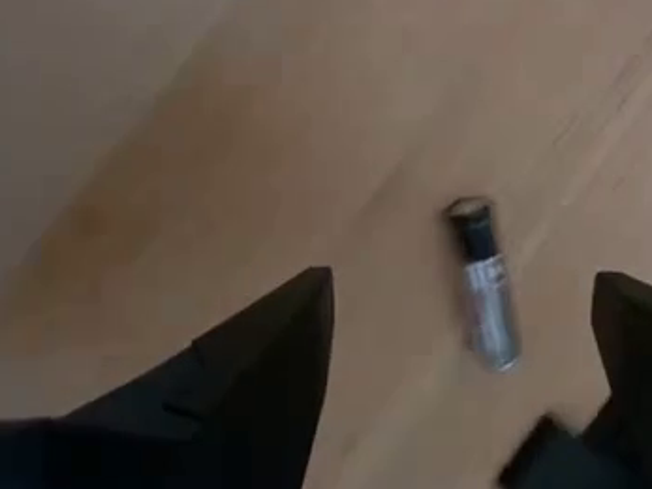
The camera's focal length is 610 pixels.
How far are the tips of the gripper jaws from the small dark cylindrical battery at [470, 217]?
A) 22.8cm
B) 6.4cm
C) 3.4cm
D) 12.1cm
C) 3.4cm

